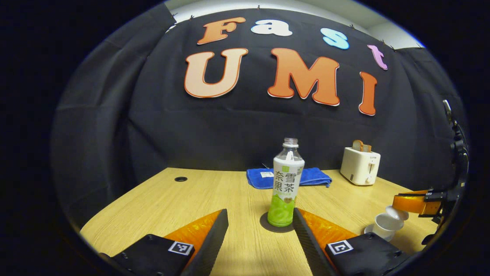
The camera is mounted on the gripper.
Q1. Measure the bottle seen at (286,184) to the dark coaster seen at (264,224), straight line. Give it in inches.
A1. Approximately 6.0 inches.

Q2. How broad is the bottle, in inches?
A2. Approximately 2.1 inches.

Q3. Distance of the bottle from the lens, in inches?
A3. Approximately 10.4 inches.

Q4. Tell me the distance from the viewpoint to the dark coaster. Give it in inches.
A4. Approximately 12.5 inches.

